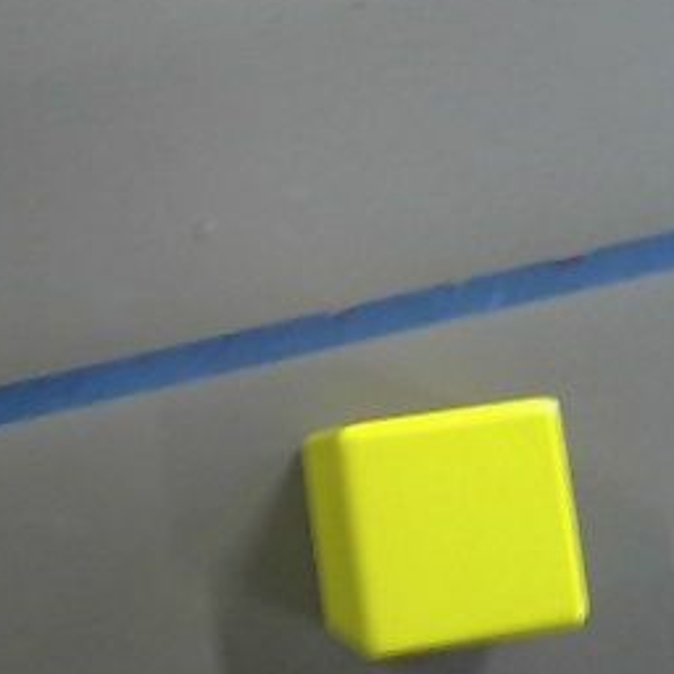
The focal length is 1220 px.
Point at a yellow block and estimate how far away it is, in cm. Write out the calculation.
Position in the image: (443, 509)
Endpoints: (428, 415), (461, 642)
Size in the image = sqrt((461 - 428)^2 + (642 - 415)^2) = 229 px
True size ≈ 5.0 cm
Distance = focal length * true size / size in the image = 1220 * 5.0 / 229 = 26.6 cm
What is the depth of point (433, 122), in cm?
32.2
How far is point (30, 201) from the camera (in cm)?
31.5
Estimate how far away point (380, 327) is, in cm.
31.8
